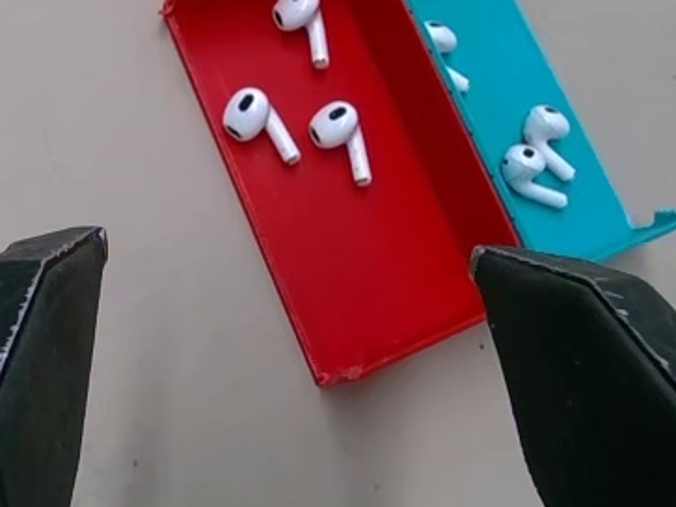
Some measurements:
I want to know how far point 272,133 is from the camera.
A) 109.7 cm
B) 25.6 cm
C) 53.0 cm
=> B)
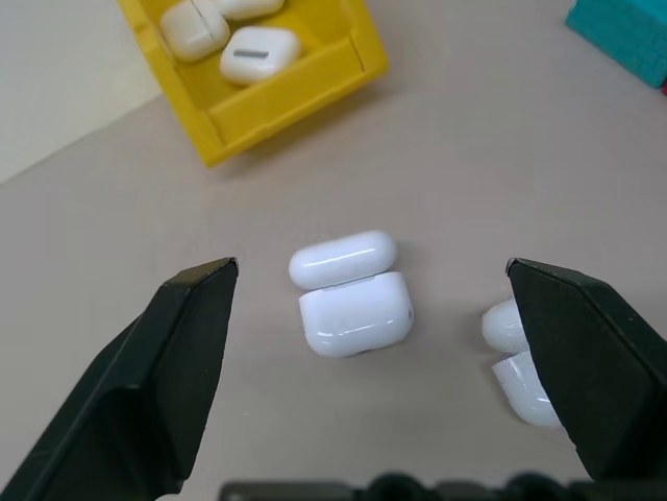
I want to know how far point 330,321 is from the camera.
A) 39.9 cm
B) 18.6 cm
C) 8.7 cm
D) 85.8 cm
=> B)
